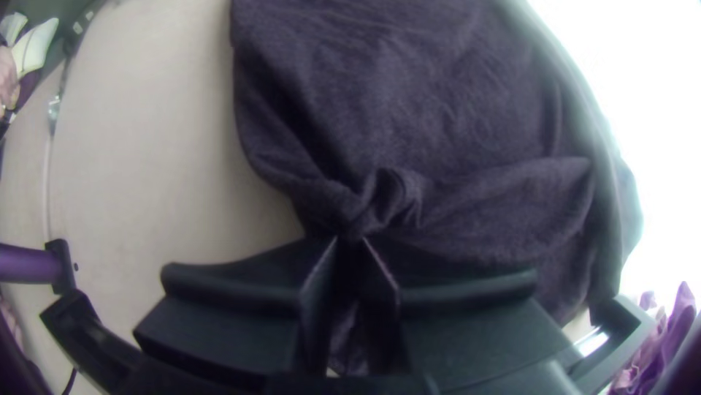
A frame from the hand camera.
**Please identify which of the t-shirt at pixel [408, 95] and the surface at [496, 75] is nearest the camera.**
The t-shirt at pixel [408, 95]

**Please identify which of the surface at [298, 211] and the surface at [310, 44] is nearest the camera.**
The surface at [298, 211]

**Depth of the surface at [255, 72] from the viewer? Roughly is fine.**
14 centimeters

